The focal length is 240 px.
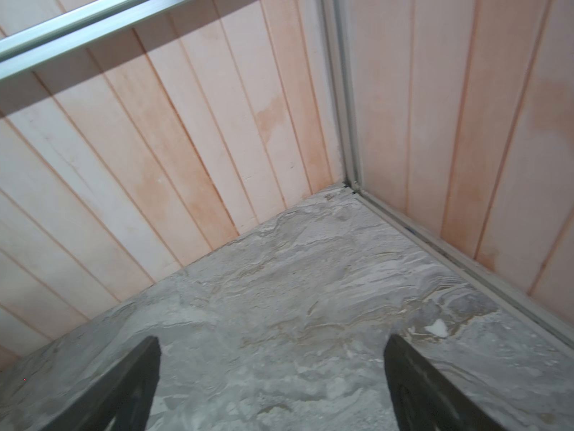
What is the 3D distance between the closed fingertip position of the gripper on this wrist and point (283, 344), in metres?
0.25

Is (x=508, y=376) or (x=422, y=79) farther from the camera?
(x=422, y=79)

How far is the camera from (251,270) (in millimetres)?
426

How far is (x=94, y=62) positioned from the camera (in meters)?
0.31

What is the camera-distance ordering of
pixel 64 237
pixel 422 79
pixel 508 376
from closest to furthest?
pixel 508 376
pixel 422 79
pixel 64 237

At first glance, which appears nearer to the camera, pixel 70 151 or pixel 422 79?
pixel 422 79

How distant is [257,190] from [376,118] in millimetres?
255

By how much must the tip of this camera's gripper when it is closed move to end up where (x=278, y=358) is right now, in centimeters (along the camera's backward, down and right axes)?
(-21.3, 12.2, -0.5)

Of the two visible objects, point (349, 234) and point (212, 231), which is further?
point (212, 231)

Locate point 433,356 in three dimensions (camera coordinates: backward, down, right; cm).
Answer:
(-26.9, 14.1, 15.4)

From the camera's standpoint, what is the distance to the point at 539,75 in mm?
229

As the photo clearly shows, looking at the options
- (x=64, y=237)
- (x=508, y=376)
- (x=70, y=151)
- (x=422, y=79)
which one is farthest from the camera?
(x=64, y=237)

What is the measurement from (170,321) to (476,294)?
0.44 meters

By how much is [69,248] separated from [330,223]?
1.548 feet

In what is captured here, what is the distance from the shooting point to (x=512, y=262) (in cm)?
33.1

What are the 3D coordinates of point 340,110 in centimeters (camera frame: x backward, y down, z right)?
(-46.1, -18.7, 10.0)

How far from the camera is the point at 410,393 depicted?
0.08 meters

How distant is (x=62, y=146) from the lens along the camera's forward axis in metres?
0.34

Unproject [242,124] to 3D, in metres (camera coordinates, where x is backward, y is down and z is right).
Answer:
(-0.430, -0.154, -0.083)

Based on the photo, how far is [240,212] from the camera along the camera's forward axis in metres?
0.51

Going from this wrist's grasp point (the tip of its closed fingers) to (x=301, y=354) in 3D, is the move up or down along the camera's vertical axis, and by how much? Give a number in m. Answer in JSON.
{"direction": "down", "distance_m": 0.114}

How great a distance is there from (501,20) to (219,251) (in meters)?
0.48

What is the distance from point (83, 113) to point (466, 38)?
494 millimetres

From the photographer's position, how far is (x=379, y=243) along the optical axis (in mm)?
391

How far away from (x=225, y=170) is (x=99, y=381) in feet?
1.35

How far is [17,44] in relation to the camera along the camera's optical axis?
0.809 feet

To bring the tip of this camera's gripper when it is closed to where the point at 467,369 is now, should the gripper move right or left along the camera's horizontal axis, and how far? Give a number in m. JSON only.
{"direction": "right", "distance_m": 0.187}
